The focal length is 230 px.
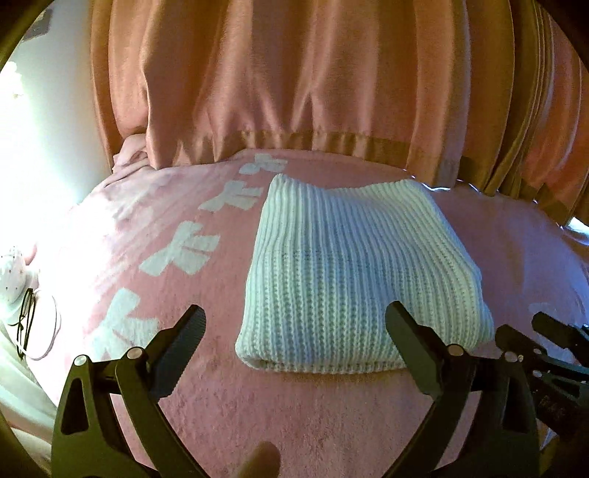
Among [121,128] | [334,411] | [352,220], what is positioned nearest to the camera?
[334,411]

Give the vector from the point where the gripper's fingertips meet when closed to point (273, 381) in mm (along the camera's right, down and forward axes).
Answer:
(-17, 82, 27)

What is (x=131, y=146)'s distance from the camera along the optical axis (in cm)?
41.6

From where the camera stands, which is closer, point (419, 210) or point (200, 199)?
point (419, 210)

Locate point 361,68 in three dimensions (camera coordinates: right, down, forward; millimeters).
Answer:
(130, -328, 330)

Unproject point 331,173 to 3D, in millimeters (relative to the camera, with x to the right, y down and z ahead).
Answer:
(78, -135, 452)

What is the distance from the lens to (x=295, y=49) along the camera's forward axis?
32.2 cm

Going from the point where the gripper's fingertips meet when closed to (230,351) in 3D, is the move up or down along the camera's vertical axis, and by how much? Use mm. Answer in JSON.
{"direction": "down", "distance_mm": 65}

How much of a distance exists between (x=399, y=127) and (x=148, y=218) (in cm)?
52.8

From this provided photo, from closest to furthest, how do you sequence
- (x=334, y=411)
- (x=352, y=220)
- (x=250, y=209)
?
1. (x=334, y=411)
2. (x=352, y=220)
3. (x=250, y=209)

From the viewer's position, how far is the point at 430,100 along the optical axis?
0.332m

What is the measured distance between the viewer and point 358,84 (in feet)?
1.174

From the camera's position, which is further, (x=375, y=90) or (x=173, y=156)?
(x=173, y=156)

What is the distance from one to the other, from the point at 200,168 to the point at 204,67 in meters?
0.230

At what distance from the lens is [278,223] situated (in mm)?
223

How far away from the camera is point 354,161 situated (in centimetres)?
48.5

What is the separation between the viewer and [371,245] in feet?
0.665

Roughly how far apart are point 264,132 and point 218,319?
0.404 m

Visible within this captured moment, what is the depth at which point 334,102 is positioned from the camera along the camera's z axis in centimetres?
39.6

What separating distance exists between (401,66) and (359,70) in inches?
3.54

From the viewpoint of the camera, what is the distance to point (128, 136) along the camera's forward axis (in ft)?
1.368

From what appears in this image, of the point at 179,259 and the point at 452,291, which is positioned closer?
the point at 452,291

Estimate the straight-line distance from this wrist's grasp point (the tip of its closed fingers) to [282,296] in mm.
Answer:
31

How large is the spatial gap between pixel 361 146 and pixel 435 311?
416mm

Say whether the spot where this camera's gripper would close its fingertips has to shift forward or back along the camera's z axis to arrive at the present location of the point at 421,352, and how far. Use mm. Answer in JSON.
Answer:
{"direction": "back", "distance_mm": 62}

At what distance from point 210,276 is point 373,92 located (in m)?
0.438

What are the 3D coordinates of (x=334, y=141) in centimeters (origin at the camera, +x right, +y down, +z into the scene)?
(9.2, -22.0, 47.2)
